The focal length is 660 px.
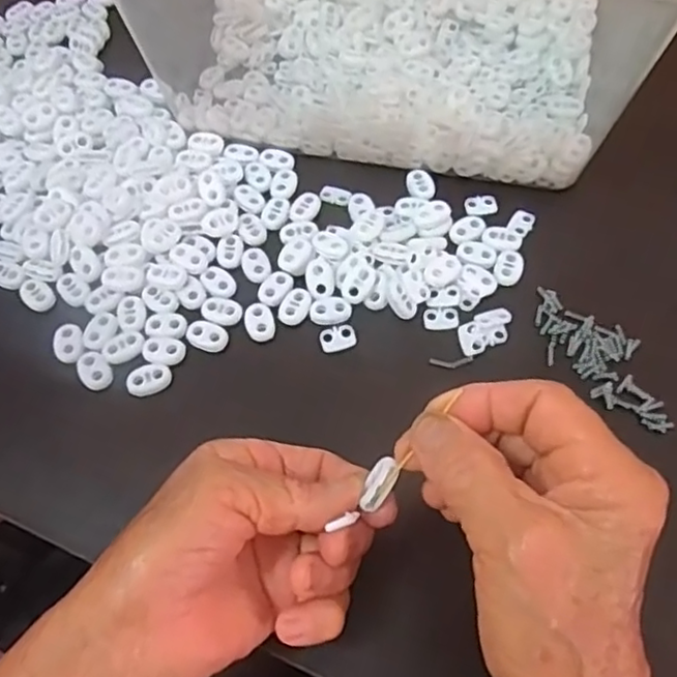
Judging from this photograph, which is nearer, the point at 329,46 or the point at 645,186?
the point at 645,186

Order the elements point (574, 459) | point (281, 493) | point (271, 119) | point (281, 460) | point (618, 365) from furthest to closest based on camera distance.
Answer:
point (271, 119) > point (618, 365) > point (281, 460) > point (281, 493) > point (574, 459)

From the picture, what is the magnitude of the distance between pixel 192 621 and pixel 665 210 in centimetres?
34.3

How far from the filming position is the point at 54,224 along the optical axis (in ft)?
1.232

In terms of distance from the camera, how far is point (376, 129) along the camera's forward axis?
396 mm

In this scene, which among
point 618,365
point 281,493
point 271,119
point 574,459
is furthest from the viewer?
point 271,119

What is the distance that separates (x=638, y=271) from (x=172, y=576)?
0.971 feet

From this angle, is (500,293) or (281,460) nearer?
(281,460)

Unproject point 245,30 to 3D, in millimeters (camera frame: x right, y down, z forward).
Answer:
(-65, -215, 461)

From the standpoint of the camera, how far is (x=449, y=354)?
0.347 m

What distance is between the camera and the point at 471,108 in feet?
1.326

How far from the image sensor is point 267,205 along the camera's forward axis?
39.4 cm

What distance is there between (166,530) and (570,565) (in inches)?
5.21

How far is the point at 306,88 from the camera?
17.00 inches

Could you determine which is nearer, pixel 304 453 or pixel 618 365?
pixel 304 453

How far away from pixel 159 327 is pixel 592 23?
343mm

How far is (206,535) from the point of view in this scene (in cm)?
22.9

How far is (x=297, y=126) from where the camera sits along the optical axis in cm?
41.7

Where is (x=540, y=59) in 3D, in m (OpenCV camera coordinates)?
(0.136, -0.188, 0.446)

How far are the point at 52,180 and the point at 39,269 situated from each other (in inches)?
2.44

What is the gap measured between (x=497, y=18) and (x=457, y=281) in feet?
0.700

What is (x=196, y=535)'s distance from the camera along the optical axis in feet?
0.748

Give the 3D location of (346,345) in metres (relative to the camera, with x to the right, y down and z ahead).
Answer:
(0.004, 0.004, 0.352)
